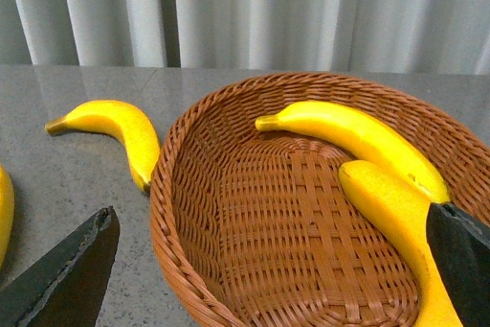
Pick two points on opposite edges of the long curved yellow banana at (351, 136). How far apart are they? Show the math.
Physical span: about 15.9 cm
Opposite edges: (284, 109), (439, 173)
Span in the image = sqrt((439 - 284)^2 + (173 - 109)^2) = 168 px
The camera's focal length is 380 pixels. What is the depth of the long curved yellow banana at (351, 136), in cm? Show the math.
Depth = focal length * physical span / span in the image = 380 * 15.9 / 168 = 36.0 cm
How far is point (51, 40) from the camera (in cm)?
64.3
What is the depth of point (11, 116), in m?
0.485
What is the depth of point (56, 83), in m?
0.576
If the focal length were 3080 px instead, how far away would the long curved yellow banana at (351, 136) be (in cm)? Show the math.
Depth = focal length * physical span / span in the image = 3080 * 15.9 / 168 = 291.5 cm
